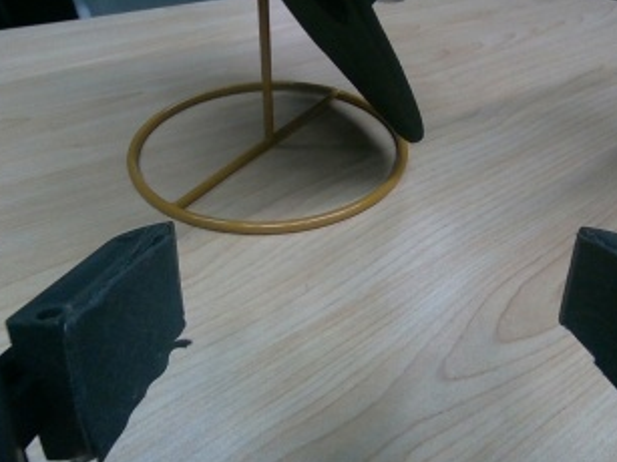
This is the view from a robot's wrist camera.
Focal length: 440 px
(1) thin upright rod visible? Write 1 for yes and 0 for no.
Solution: 1
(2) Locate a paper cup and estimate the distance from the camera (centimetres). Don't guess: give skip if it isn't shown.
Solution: skip
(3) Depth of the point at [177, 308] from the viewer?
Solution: The point at [177, 308] is at a depth of 9.3 centimetres.
